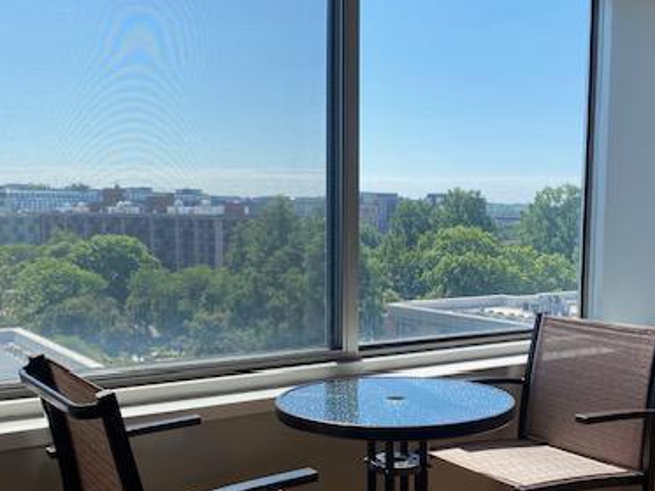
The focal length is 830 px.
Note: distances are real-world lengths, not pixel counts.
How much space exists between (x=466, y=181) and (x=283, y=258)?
733mm

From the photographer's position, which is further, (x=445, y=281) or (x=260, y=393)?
(x=445, y=281)

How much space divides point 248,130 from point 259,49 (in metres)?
0.22

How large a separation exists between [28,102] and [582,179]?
1.94m

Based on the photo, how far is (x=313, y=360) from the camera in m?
2.39

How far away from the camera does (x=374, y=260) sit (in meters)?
2.55

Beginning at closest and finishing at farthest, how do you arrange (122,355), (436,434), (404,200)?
(436,434) < (122,355) < (404,200)

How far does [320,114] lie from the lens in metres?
2.42

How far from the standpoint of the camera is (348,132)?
244 cm

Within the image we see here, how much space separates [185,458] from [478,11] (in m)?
1.70

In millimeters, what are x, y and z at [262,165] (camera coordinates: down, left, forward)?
(-217, 175, 2325)

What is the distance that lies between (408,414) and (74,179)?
97 cm

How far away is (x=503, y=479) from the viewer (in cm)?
203

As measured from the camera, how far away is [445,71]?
2.67 metres

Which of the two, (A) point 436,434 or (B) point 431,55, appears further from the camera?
(B) point 431,55

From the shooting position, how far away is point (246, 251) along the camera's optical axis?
2.31 meters

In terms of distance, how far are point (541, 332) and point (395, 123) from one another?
2.59 ft

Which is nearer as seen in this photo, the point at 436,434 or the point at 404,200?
the point at 436,434

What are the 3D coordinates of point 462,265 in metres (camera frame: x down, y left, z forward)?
(0.07, -0.45, 2.75)

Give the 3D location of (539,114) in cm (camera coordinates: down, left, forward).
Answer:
(-46, -75, 291)

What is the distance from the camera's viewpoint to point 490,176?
279 centimetres

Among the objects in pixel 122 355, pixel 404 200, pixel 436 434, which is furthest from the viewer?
pixel 404 200

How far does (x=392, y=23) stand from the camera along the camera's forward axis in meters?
2.56
